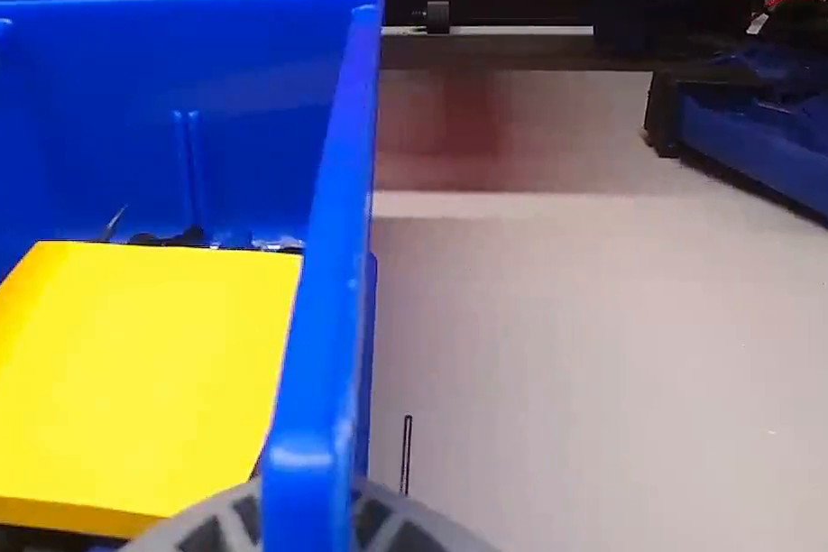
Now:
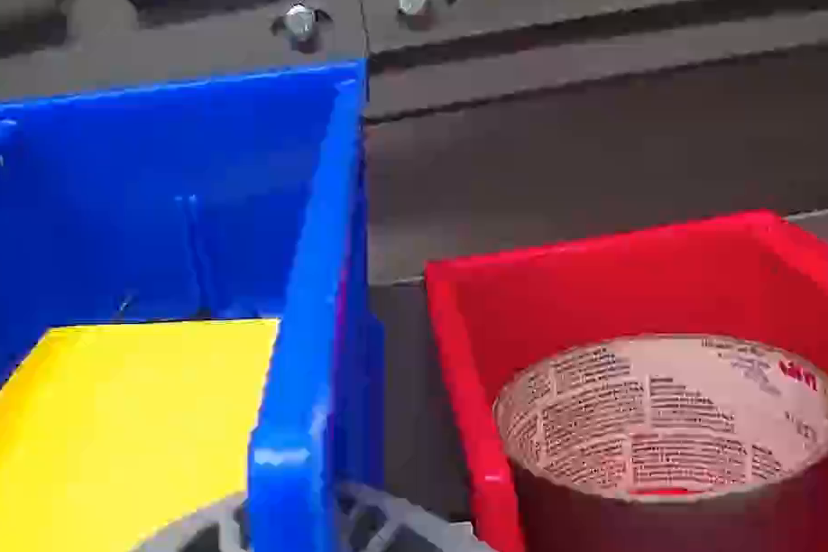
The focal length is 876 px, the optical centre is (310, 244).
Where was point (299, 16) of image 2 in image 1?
out of view
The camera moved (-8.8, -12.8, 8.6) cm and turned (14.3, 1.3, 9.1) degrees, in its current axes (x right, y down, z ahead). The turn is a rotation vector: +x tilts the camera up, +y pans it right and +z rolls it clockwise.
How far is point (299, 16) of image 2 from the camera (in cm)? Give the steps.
Same point in image 1: out of view, so can't triangulate
Depth by eye ≈ 27.3 cm
